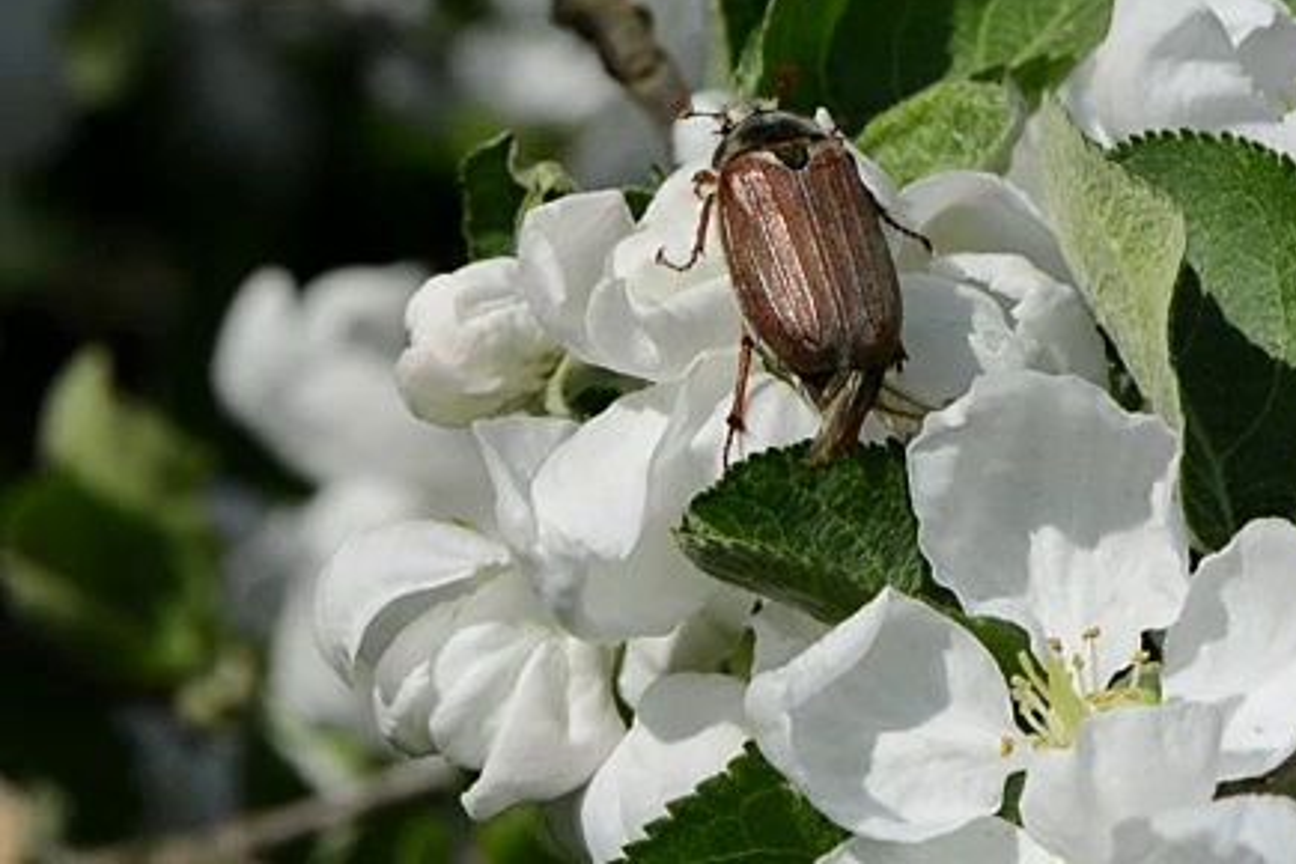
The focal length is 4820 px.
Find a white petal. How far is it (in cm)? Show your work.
Location: (1053, 510)
Edge pixels: (945, 409), (1172, 621)
Size in pixels = √((1172 - 945)² + (621 - 409)²) = 311 px
Physical size ≈ 2.3 cm
Distance = focal length · physical size / size in pixels = 4820 · 2.3 / 311 = 35.6 cm
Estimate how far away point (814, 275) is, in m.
0.369
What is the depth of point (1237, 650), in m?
0.354
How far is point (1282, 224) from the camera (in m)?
0.377
